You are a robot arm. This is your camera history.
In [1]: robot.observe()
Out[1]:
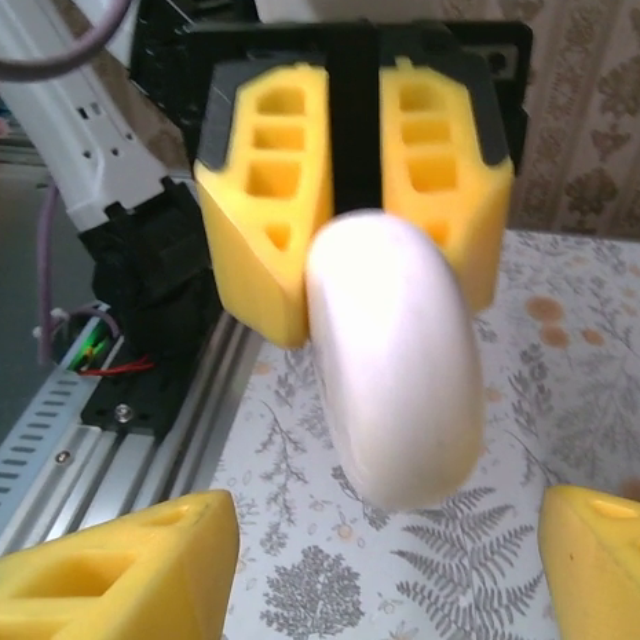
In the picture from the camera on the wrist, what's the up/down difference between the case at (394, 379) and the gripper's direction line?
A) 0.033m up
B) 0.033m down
A) 0.033m up
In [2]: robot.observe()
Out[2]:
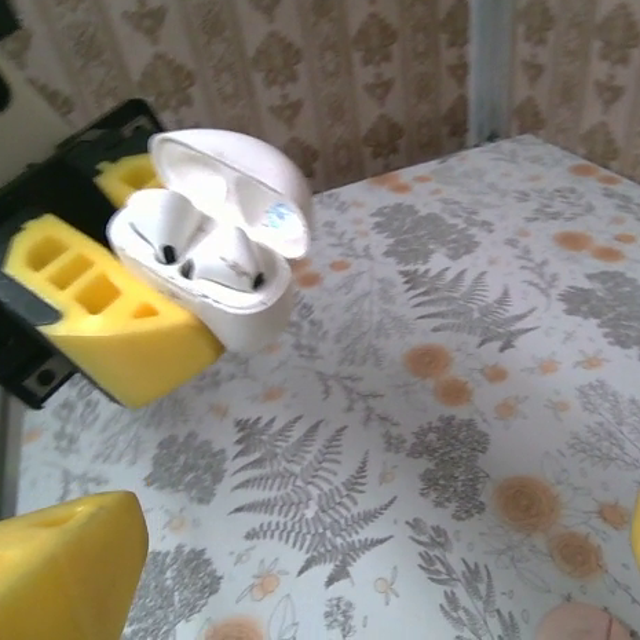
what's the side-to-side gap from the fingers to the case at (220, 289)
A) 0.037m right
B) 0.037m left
B) 0.037m left
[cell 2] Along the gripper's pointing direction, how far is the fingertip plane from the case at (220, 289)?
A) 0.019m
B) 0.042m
B) 0.042m
